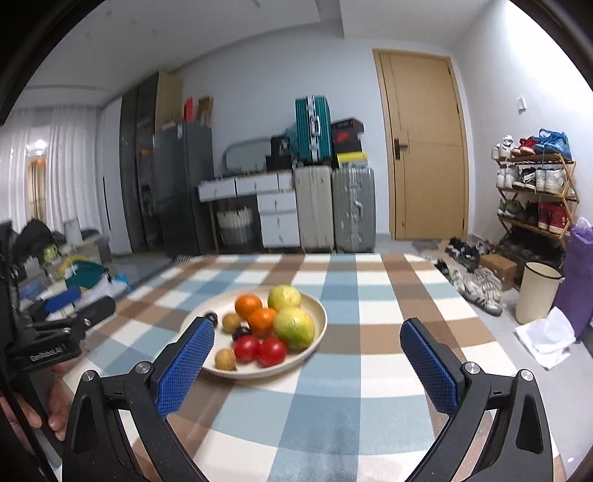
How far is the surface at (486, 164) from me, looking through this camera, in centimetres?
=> 182.2 centimetres
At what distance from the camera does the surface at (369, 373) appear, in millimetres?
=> 217 millimetres
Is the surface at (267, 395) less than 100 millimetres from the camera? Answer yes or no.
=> No
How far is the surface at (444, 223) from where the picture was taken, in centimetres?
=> 234.8 centimetres
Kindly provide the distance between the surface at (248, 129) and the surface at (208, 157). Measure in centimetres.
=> 58.9 centimetres
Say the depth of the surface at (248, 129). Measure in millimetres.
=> 2357 millimetres
